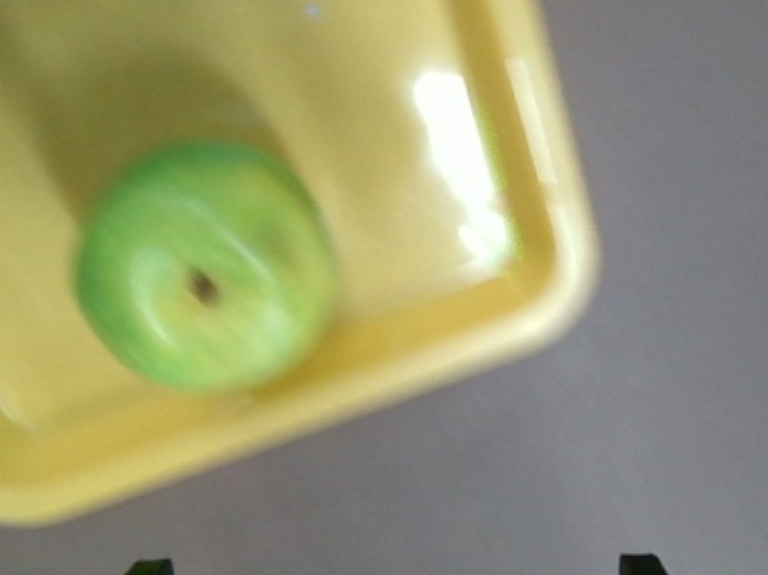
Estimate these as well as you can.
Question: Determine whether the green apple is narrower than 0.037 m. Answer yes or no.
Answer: no

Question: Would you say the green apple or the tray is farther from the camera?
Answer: the tray

